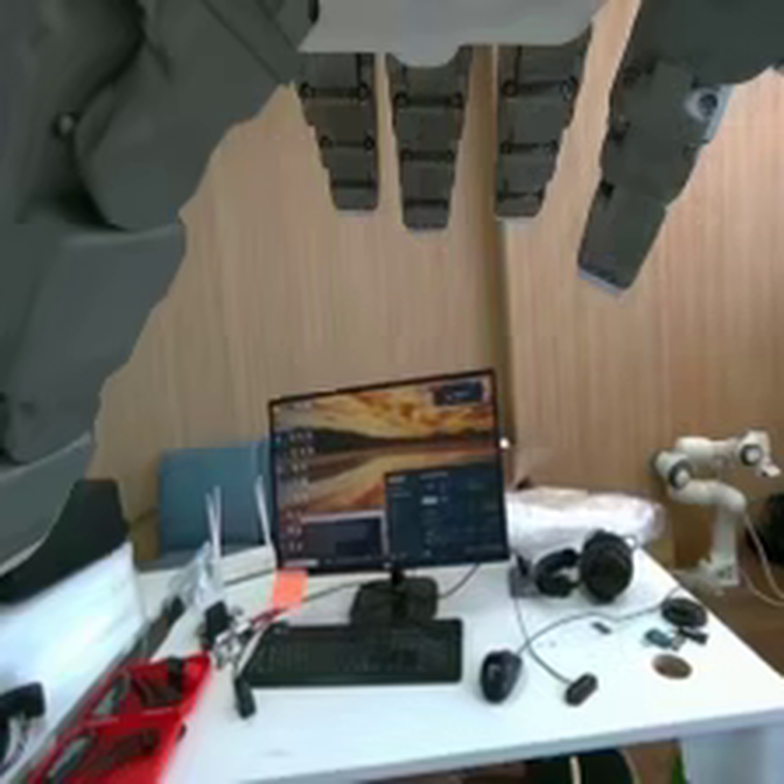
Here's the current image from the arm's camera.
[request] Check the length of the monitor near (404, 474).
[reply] approx. 53.1 cm
